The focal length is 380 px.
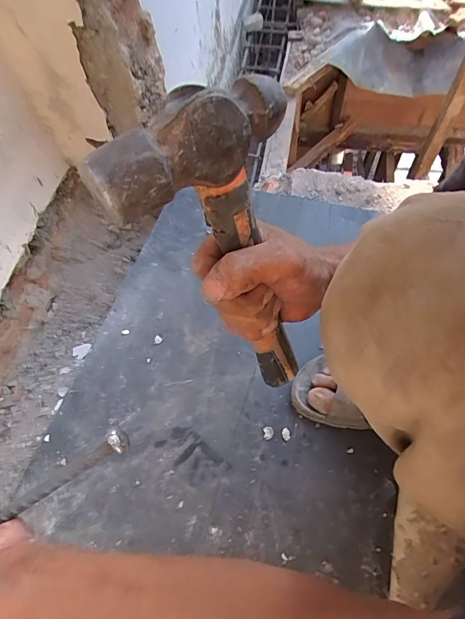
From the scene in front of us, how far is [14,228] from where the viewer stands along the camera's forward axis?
1.948ft

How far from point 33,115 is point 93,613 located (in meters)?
0.66

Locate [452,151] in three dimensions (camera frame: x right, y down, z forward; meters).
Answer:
(0.926, -0.664, 1.597)

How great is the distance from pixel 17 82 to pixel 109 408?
493mm

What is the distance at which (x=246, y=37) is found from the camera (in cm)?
154.5

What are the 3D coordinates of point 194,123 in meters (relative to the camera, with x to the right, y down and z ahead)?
(-0.018, -0.089, 0.181)

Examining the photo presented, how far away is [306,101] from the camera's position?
1.56 meters

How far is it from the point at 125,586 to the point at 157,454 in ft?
0.96

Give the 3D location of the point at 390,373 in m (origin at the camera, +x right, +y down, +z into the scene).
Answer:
(0.067, 0.027, 0.161)

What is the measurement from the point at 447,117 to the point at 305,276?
54.98 inches

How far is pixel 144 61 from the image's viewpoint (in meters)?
0.64

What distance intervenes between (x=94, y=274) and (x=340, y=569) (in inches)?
26.08

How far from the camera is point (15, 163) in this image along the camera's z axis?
0.59 m

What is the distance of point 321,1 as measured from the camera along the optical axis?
1.47 meters

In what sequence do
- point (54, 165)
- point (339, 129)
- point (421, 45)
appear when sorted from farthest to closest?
point (339, 129) → point (421, 45) → point (54, 165)

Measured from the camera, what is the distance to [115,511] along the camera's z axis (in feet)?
1.65

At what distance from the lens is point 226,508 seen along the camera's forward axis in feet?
1.62

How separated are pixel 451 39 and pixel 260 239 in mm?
1651

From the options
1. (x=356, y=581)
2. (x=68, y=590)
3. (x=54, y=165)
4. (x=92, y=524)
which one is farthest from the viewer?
(x=54, y=165)

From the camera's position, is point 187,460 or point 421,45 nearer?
point 187,460

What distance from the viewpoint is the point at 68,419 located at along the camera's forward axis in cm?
56.6

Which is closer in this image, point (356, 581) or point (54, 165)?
point (356, 581)
